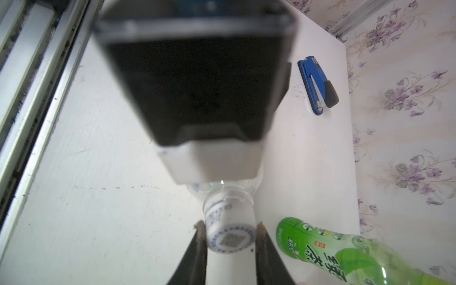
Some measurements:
Input: Left or right of the gripper: the green bottle near (x=360, y=260)?
Output: Right
Input: Horizontal and vertical move so the jaws point at the white cap near (x=230, y=221)?
Output: 0 millimeters left, 12 millimeters up
Input: How far is the green bottle near (x=360, y=260) in front of your fingers, counting only the gripper's forward direction?
Output: 57 millimeters
Input: Based on the wrist camera, what up or down move of the end effector aligns it with the green bottle near (x=360, y=260)?
Output: 129 millimeters down
